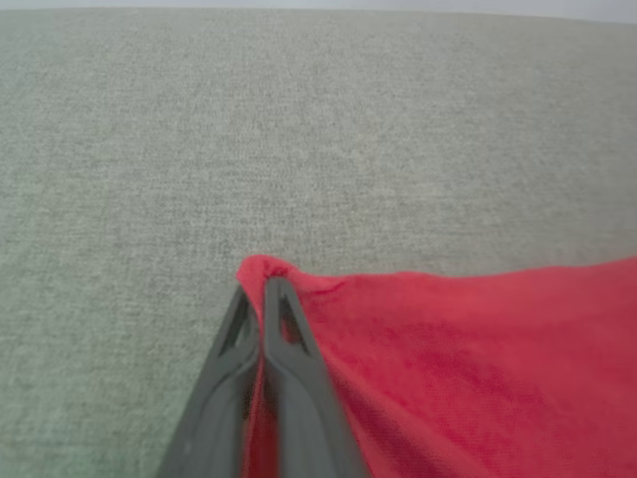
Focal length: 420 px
| lens-to-spot at column 599, row 371 distance | 0.107 m |
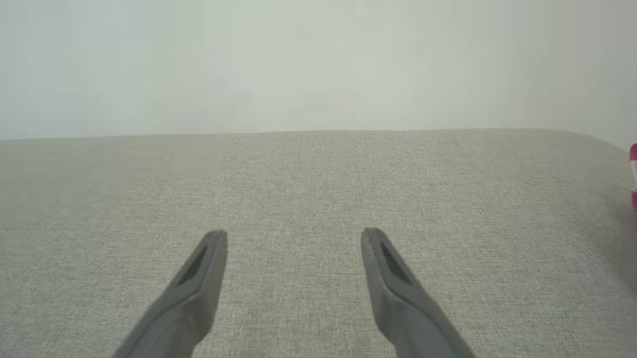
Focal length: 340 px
| lens-to-spot at column 99, row 348 distance | 0.158 m |
